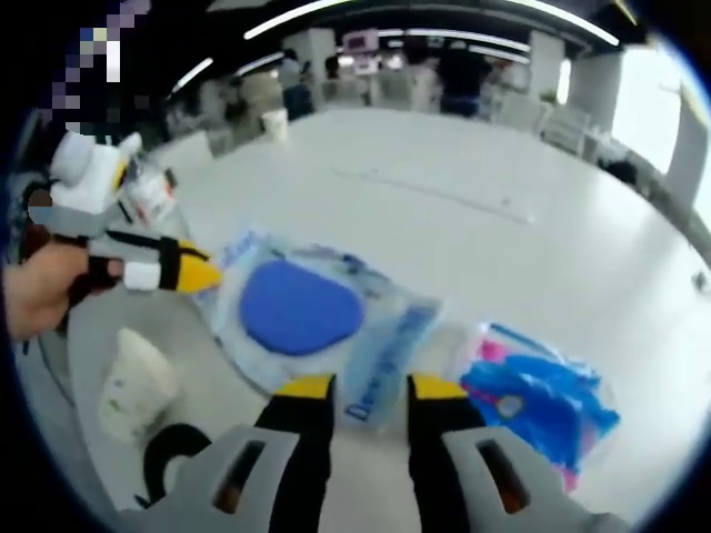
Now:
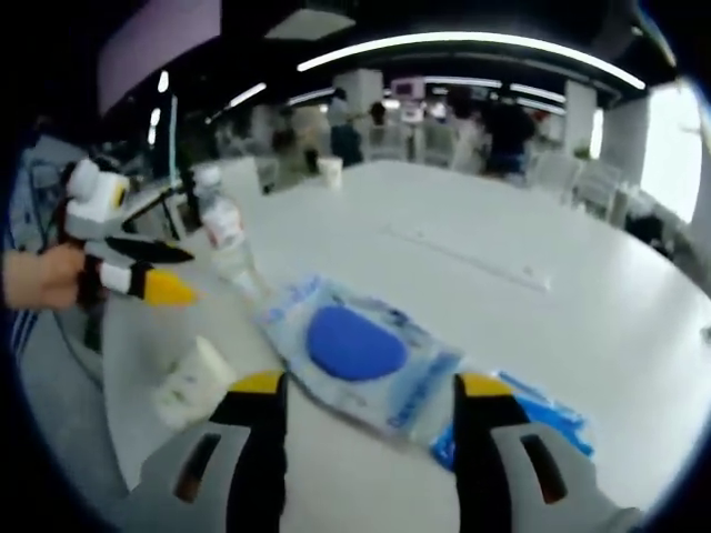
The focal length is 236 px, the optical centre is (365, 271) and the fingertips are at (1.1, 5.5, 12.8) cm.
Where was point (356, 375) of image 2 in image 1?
[302, 348]
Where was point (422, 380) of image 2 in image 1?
[389, 345]
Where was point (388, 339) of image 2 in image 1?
[340, 293]
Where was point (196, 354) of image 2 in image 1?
[120, 351]
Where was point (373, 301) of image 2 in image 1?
[321, 248]
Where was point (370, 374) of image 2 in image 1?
[320, 344]
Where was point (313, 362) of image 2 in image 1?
[250, 338]
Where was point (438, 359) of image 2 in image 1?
[407, 314]
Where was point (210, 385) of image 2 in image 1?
[145, 387]
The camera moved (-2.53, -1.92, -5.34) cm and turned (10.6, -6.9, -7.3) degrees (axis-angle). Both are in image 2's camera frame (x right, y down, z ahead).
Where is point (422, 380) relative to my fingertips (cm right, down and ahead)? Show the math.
Match in image 1: (389, 345)
Lens distortion: too large to triangulate
Depth ~ 18.3 cm
Right of the camera ~ 4.9 cm
Down from the camera ~ 9.3 cm
Offset = (right, down, depth) - fingertips = (4.9, 9.3, 18.3) - (1.1, 5.5, 12.8) = (3.8, 3.8, 5.5) cm
Between the fingers? no
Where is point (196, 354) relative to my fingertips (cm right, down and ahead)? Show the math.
Match in image 1: (120, 351)
Lens distortion: too large to triangulate
Depth ~ 15.2 cm
Right of the camera ~ -14.3 cm
Down from the camera ~ 7.0 cm
Offset = (right, down, depth) - fingertips = (-14.3, 7.0, 15.2) - (1.1, 5.5, 12.8) = (-15.4, 1.5, 2.4) cm
Between the fingers? no
